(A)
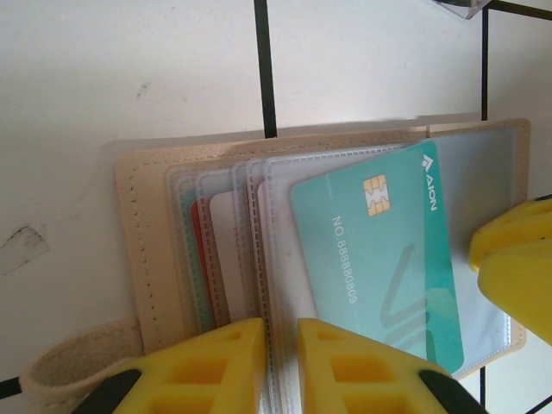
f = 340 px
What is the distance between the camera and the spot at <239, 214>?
about 89 millimeters
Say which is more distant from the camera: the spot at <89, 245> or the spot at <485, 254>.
the spot at <485, 254>
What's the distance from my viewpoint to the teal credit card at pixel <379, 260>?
about 108 millimeters
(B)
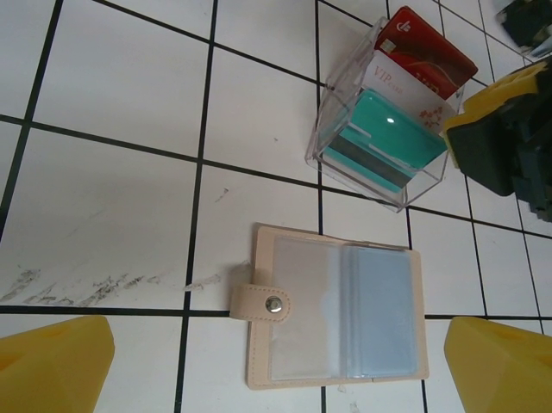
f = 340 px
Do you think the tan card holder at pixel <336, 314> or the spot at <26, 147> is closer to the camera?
the spot at <26, 147>
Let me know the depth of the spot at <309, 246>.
about 251 millimeters
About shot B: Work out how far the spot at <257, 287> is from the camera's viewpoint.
about 205 millimeters
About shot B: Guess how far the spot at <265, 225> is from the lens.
about 244 millimeters
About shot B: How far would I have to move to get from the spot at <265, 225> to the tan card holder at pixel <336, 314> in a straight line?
about 82 millimeters
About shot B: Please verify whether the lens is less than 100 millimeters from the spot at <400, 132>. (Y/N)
N
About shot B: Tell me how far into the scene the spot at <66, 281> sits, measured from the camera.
about 179 millimeters
